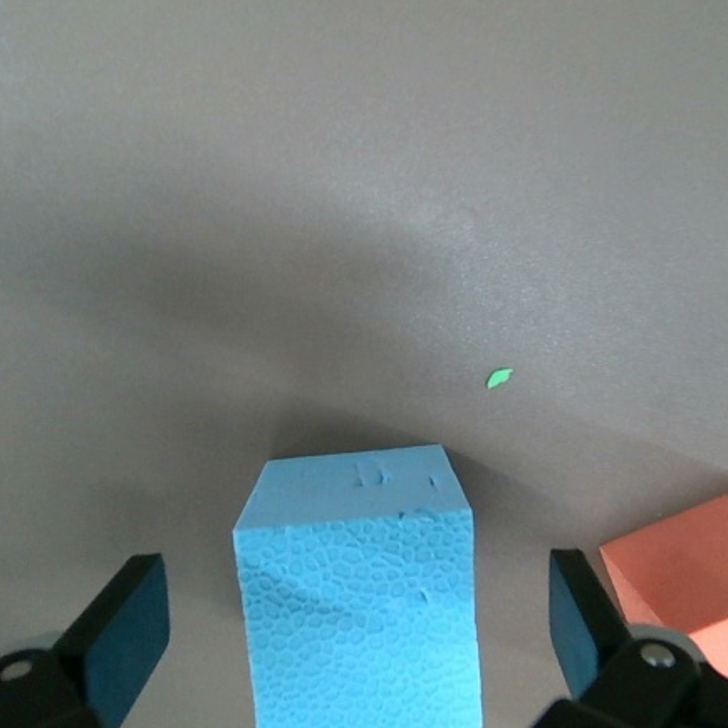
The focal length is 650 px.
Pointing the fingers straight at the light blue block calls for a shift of 0.1 in to the left and 0.2 in up.
